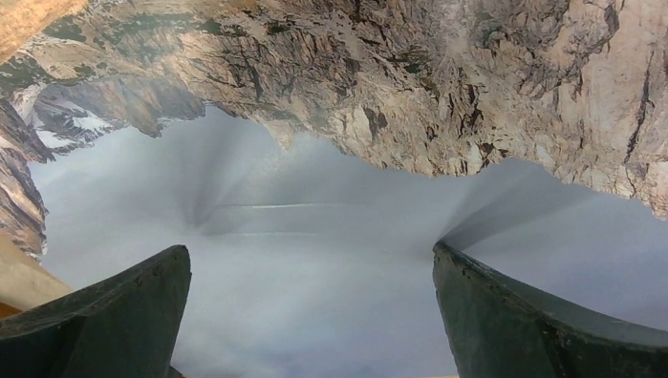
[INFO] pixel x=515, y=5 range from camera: 9.1 cm.
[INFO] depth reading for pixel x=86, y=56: 10.9 cm.
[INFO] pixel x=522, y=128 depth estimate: 11.2 cm.
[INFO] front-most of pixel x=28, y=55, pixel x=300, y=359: Pixel x=28, y=55.
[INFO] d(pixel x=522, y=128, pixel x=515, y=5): 3.4 cm.
